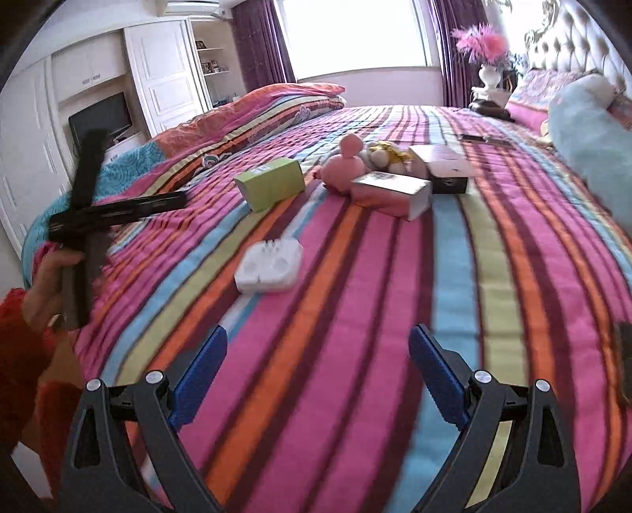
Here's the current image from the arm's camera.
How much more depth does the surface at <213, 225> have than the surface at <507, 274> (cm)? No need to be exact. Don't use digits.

Sixteen centimetres

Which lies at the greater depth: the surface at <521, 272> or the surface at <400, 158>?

The surface at <400, 158>

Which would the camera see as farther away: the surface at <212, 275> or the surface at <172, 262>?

The surface at <172, 262>

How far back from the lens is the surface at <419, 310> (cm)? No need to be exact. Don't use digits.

Fifteen centimetres

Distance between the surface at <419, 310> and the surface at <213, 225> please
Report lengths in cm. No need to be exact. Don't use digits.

Twenty-nine centimetres

